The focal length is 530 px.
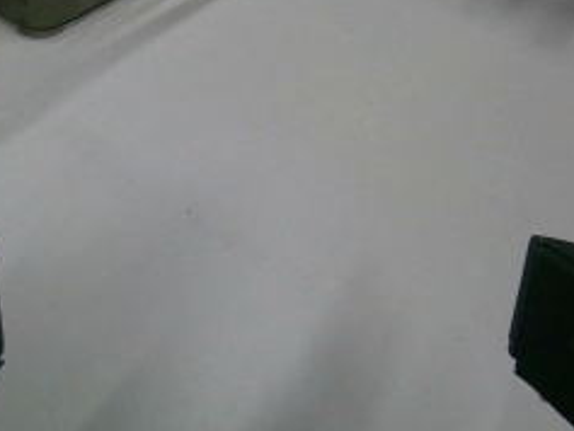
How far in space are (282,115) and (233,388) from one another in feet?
0.365

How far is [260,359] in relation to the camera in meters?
0.139

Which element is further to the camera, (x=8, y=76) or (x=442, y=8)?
(x=442, y=8)

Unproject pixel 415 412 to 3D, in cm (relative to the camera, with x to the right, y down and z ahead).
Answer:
(3.3, 5.1, 14.2)

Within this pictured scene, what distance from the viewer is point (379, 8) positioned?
11.09 inches

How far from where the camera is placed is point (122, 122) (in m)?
0.182

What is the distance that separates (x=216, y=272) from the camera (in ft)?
0.501

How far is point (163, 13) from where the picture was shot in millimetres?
232

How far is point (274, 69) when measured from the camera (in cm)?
22.4

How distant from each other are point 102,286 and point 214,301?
31 millimetres

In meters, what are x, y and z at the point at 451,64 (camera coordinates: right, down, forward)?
(0.076, -0.071, 0.260)

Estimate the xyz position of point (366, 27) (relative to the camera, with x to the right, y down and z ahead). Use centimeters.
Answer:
(3.8, -9.2, 26.5)

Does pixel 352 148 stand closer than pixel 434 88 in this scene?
Yes

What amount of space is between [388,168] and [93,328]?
0.121 m

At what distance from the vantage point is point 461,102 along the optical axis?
24.1 cm

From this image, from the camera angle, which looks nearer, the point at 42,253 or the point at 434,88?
the point at 42,253

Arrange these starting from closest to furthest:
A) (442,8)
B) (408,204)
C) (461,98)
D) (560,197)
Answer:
(408,204) < (560,197) < (461,98) < (442,8)

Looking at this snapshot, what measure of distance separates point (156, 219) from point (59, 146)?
0.144 ft

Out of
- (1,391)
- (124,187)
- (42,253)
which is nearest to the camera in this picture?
(1,391)

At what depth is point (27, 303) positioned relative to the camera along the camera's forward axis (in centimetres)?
13.1

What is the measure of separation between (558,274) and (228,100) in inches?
5.77

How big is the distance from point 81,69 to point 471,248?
0.512 ft

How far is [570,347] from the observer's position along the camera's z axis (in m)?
0.081
